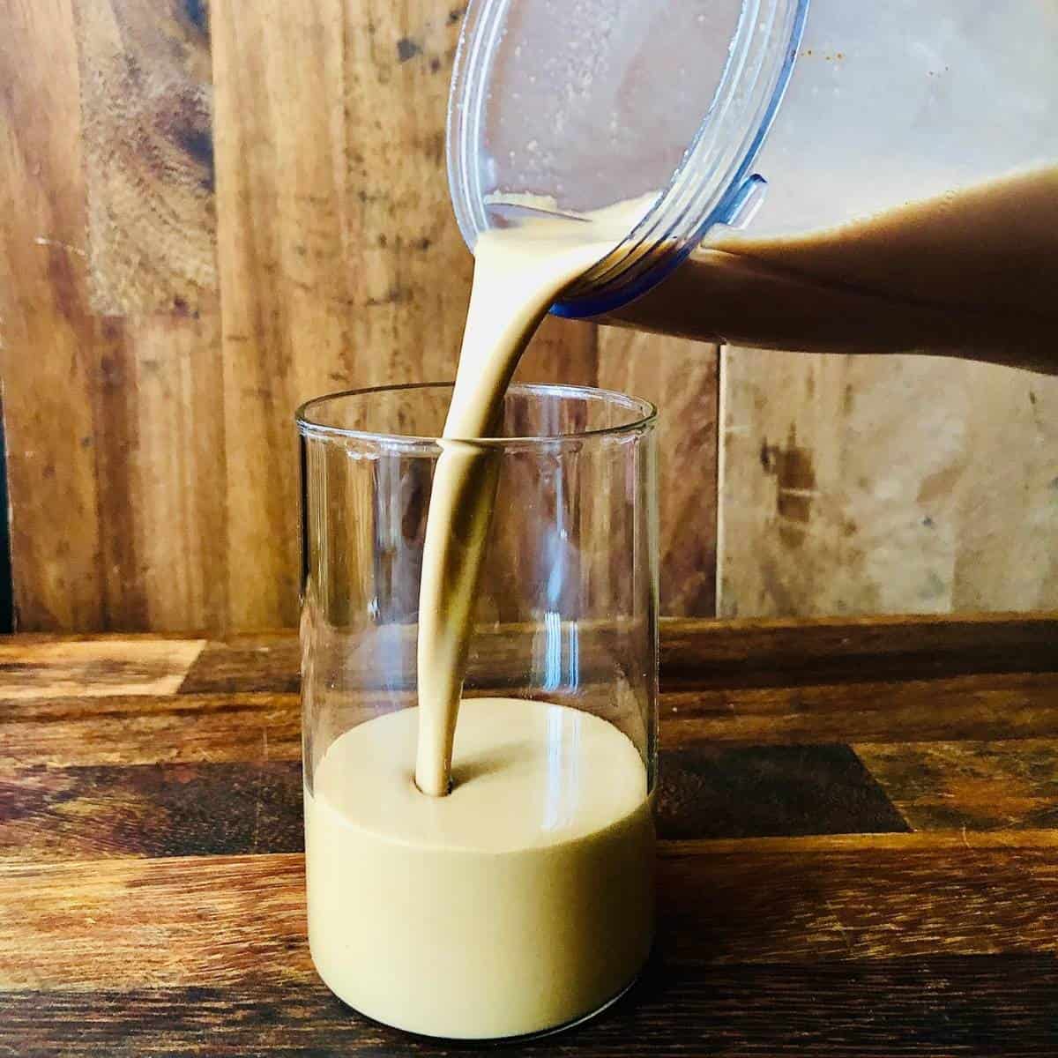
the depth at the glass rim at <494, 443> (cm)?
Around 39 centimeters.
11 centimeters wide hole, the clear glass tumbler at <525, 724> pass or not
yep
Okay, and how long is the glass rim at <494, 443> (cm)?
Approximately 8 centimeters.
